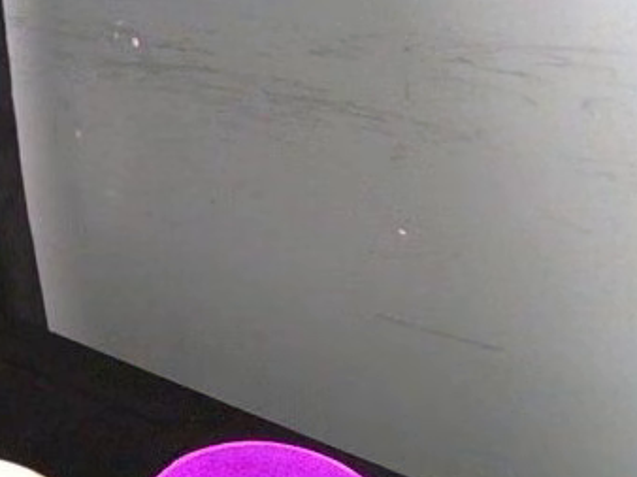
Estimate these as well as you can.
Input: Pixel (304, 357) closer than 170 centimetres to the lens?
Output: Yes.
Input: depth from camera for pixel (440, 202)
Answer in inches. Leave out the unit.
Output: 27.5
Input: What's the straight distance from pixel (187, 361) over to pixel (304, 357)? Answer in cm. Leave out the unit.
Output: 16.6
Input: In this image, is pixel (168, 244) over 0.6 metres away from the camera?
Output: Yes.
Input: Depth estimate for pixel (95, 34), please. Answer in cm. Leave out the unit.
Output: 82.5
